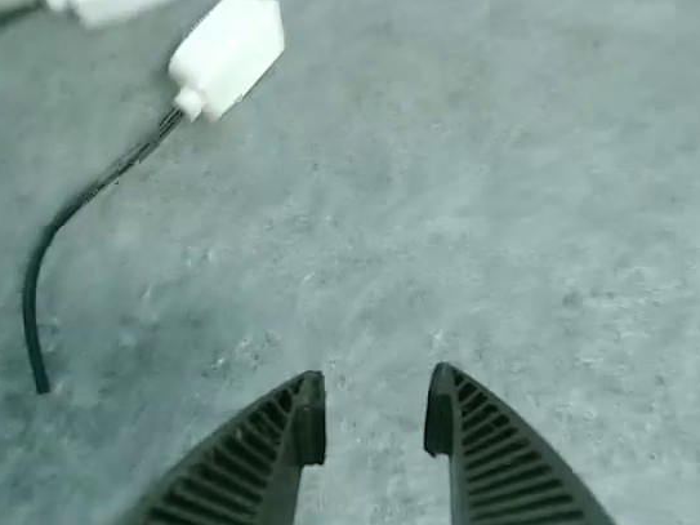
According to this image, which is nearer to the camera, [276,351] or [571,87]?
[276,351]

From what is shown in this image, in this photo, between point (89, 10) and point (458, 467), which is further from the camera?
point (89, 10)

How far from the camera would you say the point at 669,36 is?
0.278 metres

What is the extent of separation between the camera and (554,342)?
21.8 cm

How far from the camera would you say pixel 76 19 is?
10.07 inches

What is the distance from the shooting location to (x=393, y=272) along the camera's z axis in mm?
224

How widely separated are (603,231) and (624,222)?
0.036 ft

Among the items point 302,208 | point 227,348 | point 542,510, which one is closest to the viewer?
point 542,510

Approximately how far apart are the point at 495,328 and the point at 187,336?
0.114m

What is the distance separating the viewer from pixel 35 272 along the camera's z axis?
0.214 meters

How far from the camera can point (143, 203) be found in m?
0.227

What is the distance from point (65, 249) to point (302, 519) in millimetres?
128

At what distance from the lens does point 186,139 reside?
23.8 cm

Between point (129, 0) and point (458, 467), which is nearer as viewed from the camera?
point (458, 467)

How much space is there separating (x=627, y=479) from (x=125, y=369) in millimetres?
181

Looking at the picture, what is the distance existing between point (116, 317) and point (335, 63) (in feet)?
0.457

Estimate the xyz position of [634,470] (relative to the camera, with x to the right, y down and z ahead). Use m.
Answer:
(0.102, 0.075, 0.204)

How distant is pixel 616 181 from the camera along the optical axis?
24.7 centimetres

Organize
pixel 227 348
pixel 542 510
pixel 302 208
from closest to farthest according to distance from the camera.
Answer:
pixel 542 510 < pixel 227 348 < pixel 302 208

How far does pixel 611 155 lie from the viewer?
0.251 m

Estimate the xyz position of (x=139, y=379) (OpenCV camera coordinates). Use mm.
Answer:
(-72, 40, 204)

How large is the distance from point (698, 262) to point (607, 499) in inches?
4.16

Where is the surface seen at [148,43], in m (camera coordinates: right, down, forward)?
(-0.085, -0.093, 0.254)
